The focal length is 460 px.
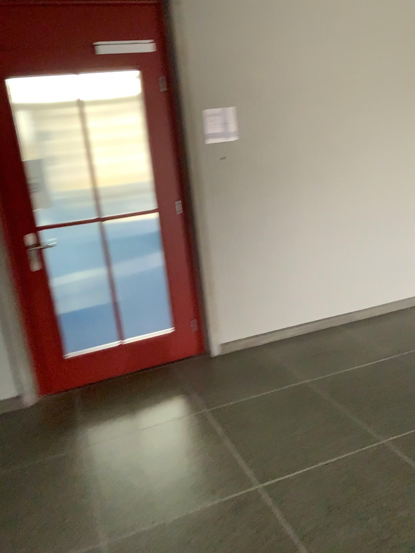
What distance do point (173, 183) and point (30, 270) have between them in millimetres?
1068

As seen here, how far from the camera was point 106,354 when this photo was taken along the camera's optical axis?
3.15 meters

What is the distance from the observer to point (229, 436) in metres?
2.40

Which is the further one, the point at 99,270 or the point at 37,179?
the point at 99,270

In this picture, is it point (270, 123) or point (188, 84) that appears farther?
point (270, 123)

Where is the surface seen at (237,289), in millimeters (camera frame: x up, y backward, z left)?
(-139, -3359, -228)

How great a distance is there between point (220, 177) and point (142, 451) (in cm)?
180

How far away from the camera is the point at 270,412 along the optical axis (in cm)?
258

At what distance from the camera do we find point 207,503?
1.95m

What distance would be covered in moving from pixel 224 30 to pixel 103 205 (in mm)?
1360

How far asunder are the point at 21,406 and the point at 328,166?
270cm

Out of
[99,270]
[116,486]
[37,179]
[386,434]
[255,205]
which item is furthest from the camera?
[255,205]

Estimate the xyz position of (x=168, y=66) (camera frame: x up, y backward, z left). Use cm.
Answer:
(128, -290, 24)

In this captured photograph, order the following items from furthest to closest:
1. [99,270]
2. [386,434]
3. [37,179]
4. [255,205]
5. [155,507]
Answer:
[255,205] → [99,270] → [37,179] → [386,434] → [155,507]

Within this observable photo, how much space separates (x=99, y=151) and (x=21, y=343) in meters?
1.32

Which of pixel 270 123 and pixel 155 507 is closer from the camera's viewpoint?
pixel 155 507

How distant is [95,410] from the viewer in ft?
9.17

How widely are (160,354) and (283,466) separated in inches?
54.4

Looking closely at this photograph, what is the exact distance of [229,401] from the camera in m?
2.73

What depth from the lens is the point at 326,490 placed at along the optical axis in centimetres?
196

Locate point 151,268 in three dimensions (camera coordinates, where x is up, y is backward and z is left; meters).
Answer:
(0.02, -3.16, 0.38)

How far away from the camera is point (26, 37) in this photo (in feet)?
8.61

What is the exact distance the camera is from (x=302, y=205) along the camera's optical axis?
341cm
